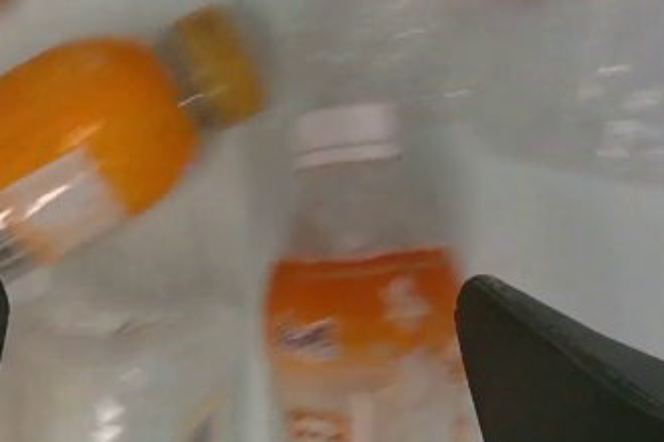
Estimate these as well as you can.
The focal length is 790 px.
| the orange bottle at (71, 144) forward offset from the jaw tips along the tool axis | 81 mm |
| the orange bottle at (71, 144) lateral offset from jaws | Left 48 mm |
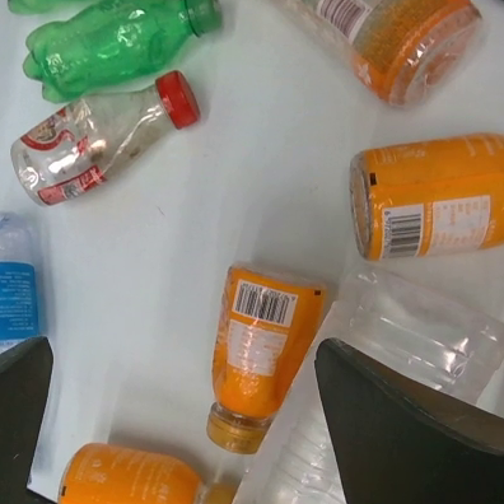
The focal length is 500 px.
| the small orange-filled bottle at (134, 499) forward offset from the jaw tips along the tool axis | 17 mm |
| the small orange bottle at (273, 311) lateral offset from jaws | Right 51 mm |
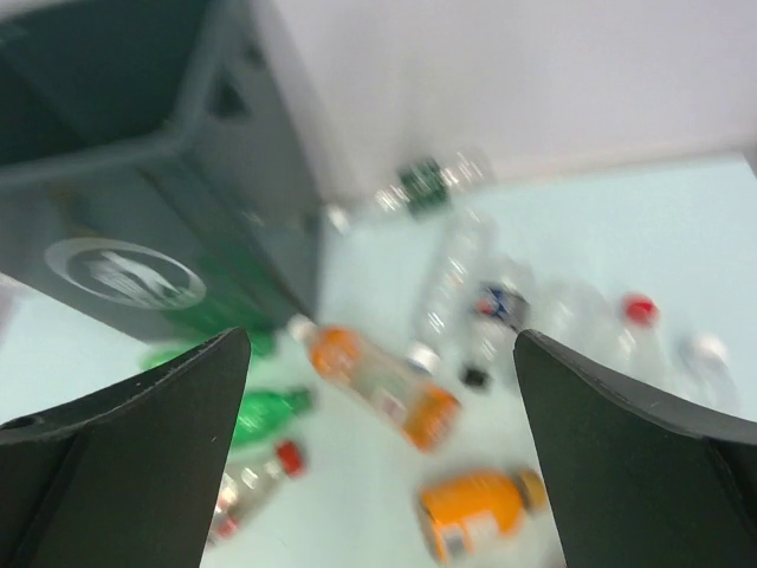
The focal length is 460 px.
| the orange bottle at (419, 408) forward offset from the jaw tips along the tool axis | 115 mm |
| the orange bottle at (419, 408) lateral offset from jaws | Right 36 mm |
